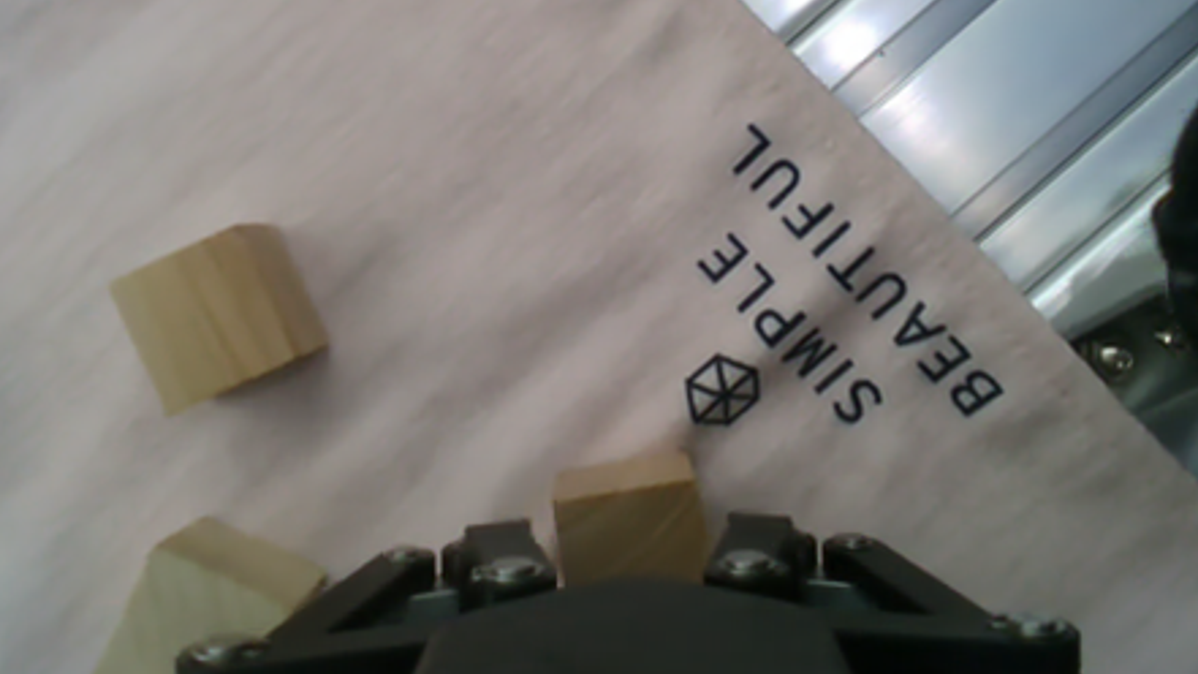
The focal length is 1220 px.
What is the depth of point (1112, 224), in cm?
28.4
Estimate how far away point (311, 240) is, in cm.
27.7
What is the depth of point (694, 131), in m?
0.28
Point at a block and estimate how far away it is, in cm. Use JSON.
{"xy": [218, 313], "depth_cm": 24.9}
